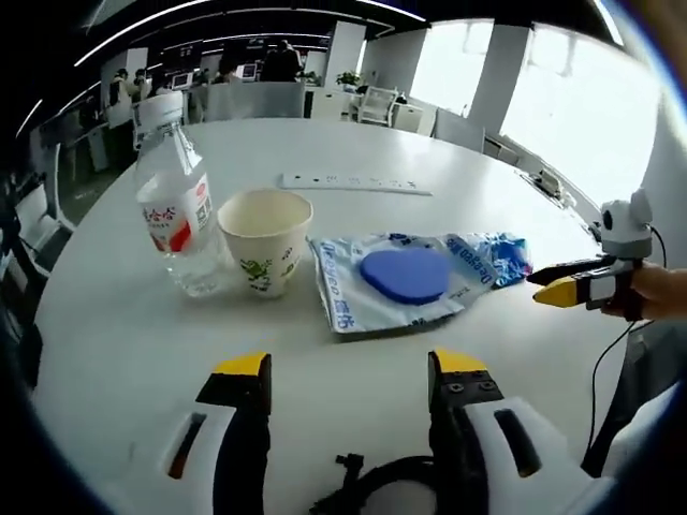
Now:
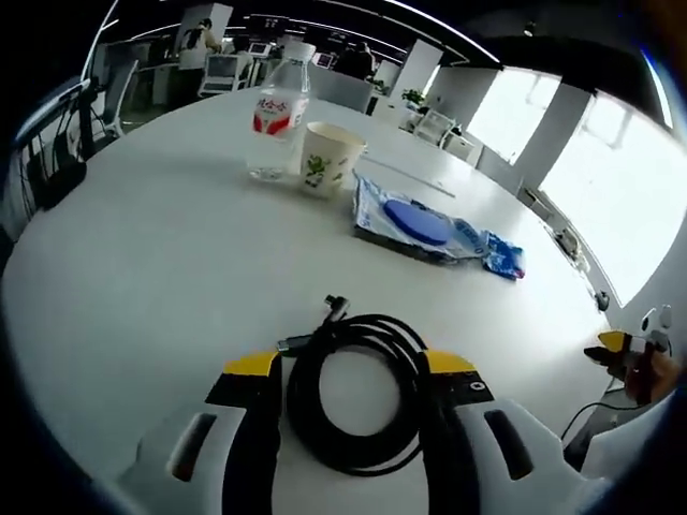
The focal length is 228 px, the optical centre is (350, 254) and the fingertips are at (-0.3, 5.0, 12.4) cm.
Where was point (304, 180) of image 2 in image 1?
[248, 284]
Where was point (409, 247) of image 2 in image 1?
[408, 327]
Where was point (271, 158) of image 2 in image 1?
[197, 266]
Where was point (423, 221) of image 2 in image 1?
[413, 270]
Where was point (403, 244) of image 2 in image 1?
[400, 327]
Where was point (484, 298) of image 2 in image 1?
[501, 325]
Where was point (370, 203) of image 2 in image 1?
[342, 277]
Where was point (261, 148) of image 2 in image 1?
[180, 262]
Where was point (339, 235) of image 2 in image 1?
[316, 346]
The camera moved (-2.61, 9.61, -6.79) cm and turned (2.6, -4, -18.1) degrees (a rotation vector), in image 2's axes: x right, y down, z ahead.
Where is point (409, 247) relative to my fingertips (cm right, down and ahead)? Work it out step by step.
Match in image 1: (408, 327)
Lens distortion: small
Corrected for the turn = (408, 327) rotated by (-2.6, 4, 18.1) degrees = (398, 357)
Shift in y = 357 - 247 = 110 px
Pixels from centre = 357 - 254 = 103 px
Depth = (focal length × move down - pixels from centre × move ahead) / shift = (228 × 9.61 - 103 × (-6.79)) / 110 = (2191.08 - (-699.37)) / 110 = 2890.45 / 110 = 26.3 cm
Right of the camera ≈ 7.0 cm
Down from the camera ≈ -0.9 cm
Offset = (right, down, depth) - fingertips = (7.0, -0.9, 26.3) - (-0.3, 5.0, 12.4) = (7.3, -5.9, 13.9) cm
Between the fingers? no
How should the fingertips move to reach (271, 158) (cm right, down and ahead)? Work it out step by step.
Match in image 1: (197, 266)
Lens distortion: too large to triangulate
Depth ≈ 23.6 cm
Right of the camera ≈ -9.2 cm
Down from the camera ≈ -11.2 cm
Offset = (right, down, depth) - fingertips = (-9.2, -11.2, 23.6) - (-0.3, 5.0, 12.4) = (-8.9, -16.2, 11.2) cm
Between the fingers? no
